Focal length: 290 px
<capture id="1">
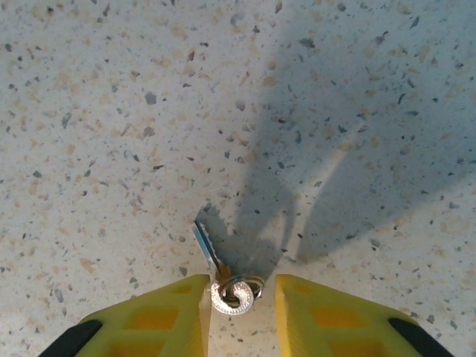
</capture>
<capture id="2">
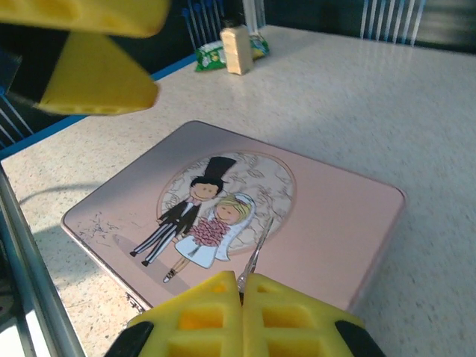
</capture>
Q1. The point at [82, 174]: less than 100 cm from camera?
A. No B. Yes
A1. B

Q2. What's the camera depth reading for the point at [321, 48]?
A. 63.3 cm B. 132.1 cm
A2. A

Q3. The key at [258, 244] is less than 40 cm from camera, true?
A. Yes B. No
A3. A

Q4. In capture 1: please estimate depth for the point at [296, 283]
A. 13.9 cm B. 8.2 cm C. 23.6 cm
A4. B

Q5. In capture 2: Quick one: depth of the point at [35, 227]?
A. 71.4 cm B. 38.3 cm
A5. B

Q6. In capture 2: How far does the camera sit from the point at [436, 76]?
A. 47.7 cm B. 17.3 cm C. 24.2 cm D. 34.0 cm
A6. A

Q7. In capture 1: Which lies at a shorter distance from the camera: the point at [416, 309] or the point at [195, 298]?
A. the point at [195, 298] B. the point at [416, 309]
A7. A

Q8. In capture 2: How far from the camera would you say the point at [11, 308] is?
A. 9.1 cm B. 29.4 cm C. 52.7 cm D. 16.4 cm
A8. B

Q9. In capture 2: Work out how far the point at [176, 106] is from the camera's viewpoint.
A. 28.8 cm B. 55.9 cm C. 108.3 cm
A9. B

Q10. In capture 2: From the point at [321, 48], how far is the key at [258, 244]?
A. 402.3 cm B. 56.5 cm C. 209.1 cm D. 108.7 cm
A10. B

